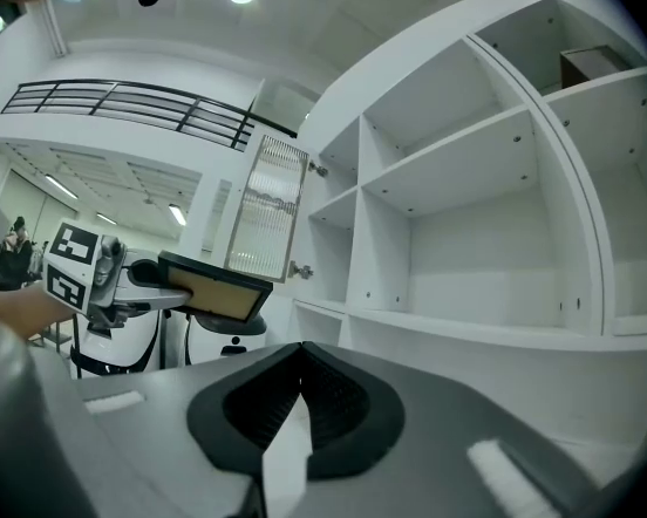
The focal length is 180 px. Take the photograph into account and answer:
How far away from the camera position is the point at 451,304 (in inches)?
16.04

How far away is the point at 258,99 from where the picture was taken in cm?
266.9

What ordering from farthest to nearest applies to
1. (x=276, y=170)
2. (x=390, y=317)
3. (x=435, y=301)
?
1. (x=276, y=170)
2. (x=435, y=301)
3. (x=390, y=317)

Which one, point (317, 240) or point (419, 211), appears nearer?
point (419, 211)

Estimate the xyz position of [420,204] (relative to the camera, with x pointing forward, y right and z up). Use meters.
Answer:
(0.477, 0.281, 0.156)

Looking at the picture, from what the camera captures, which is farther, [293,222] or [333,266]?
[333,266]

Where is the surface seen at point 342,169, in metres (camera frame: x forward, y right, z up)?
(0.804, 0.099, 0.431)

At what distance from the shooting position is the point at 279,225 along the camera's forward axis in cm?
61.4

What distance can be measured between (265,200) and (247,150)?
21.5 centimetres

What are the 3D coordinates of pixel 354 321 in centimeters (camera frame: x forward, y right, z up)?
(39.0, 7.2, -14.1)

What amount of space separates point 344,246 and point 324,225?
0.422ft

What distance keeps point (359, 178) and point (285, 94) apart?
12.198ft

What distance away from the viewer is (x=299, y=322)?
1.978 feet

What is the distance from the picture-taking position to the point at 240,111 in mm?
1972

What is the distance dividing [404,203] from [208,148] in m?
2.278

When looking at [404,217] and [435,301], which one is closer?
[435,301]

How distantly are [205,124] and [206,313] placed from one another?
284.2 cm

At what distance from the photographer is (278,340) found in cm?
117.4

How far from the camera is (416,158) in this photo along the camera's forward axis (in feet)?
1.035

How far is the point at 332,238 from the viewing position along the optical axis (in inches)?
28.82

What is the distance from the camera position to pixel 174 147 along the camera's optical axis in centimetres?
142.6

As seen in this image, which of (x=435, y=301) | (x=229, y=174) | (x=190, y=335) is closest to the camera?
(x=435, y=301)

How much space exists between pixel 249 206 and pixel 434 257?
1.981 feet
